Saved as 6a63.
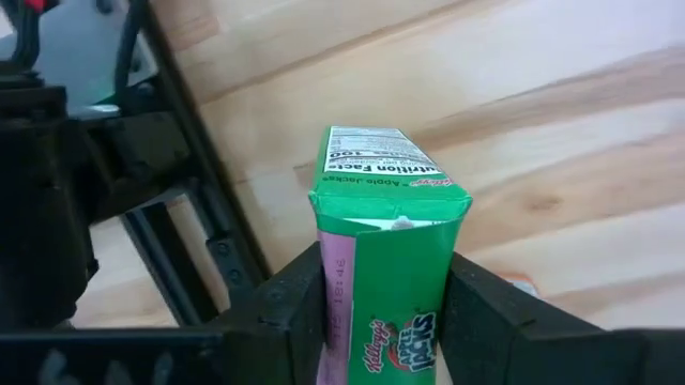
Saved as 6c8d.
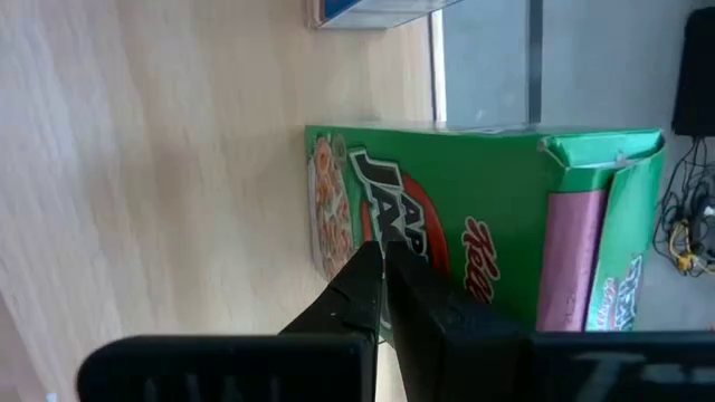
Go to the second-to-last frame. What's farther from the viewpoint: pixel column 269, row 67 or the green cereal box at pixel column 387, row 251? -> Farther: pixel column 269, row 67
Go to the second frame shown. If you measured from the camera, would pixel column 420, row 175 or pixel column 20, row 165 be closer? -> Pixel column 420, row 175, by the look of it.
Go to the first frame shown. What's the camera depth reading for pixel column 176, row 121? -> Around 7.5 in.
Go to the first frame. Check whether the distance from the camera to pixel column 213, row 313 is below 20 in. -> yes
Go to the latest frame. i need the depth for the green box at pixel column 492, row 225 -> It's roughly 3.1 in from the lens.
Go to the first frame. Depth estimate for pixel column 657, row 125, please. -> Estimated at 7.4 in.
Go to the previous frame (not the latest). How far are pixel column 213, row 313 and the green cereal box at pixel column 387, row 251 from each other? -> That's roughly 7.8 in.
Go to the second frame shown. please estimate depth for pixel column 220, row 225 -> It's 6.4 in away.
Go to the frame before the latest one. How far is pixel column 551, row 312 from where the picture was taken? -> Roughly 2.5 in.
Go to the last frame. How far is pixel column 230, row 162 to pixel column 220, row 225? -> I get 1.1 in.
